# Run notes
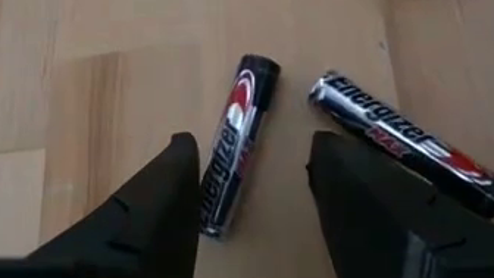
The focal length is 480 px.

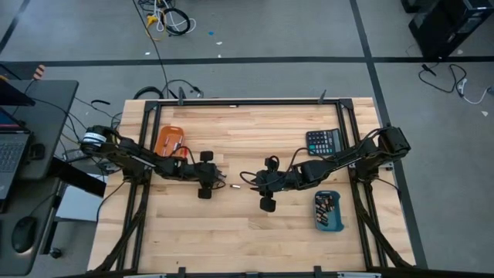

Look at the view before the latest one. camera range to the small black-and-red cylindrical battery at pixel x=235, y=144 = 11 centimetres
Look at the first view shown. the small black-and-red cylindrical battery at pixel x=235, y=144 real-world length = 4 centimetres
